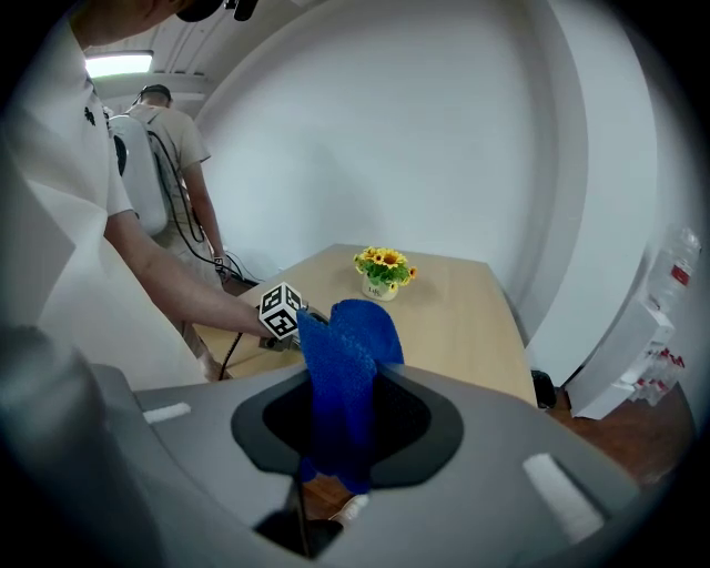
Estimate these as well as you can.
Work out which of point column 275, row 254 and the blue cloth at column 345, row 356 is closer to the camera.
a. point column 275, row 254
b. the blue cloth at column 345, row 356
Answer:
b
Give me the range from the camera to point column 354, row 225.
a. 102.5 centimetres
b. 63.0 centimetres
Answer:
a
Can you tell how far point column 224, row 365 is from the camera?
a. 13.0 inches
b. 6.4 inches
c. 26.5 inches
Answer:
a
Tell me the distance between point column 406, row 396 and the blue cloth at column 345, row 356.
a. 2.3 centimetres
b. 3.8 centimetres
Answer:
b
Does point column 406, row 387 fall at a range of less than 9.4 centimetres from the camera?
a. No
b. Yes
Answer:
b
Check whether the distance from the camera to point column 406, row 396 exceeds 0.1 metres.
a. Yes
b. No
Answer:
b
